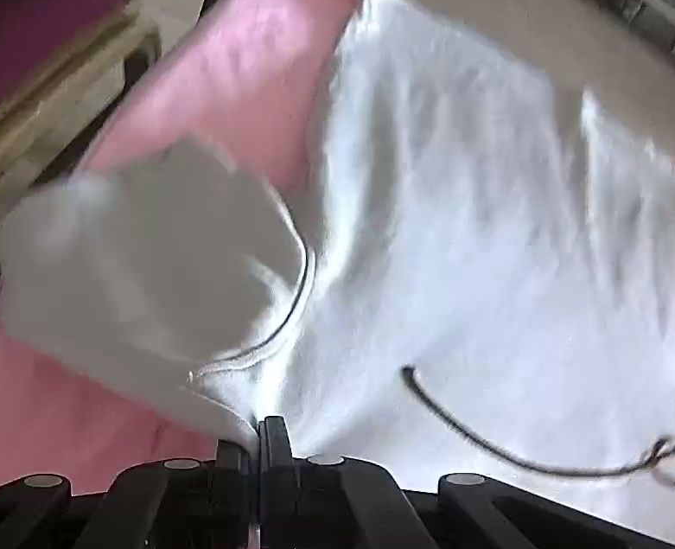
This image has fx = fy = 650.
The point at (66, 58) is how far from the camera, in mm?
The camera is 327mm from the point at (66, 58).
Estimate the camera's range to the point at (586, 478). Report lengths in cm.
30.7cm.
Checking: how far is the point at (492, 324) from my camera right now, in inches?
13.4in, roughly.
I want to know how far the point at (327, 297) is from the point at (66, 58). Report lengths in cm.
It's about 20.0cm.
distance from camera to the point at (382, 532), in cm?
About 8.1cm.
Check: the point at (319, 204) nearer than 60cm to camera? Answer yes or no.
Yes.
